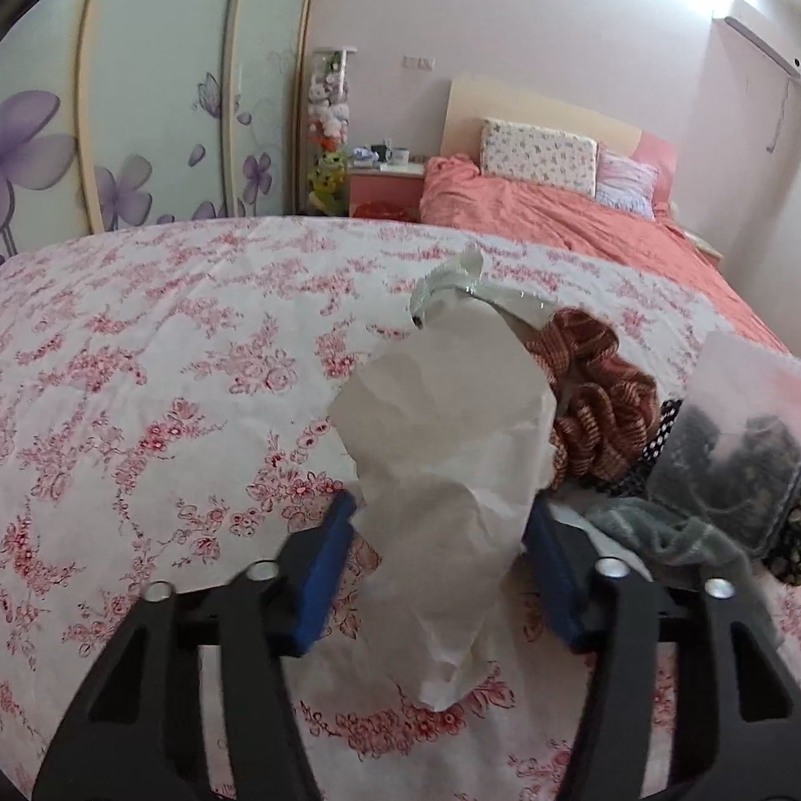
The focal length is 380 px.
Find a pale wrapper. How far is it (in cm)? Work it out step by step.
Position in the image: (442, 424)
Opposite edges: (355, 516), (537, 492)
Apparent size = √((537 - 355)² + (516 - 492)²) = 184 px
Physical size ≈ 5.0 cm
Depth = focal length × physical size / apparent size = 380 × 5.0 / 184 = 10.3 cm
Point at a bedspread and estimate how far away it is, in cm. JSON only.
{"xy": [141, 385], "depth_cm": 17.0}
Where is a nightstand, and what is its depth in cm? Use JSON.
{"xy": [395, 185], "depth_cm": 173.5}
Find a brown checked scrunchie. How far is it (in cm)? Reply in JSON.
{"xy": [607, 418], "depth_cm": 15.1}
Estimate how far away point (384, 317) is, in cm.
24.2
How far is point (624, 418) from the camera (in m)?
0.152
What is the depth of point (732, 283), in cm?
241.8
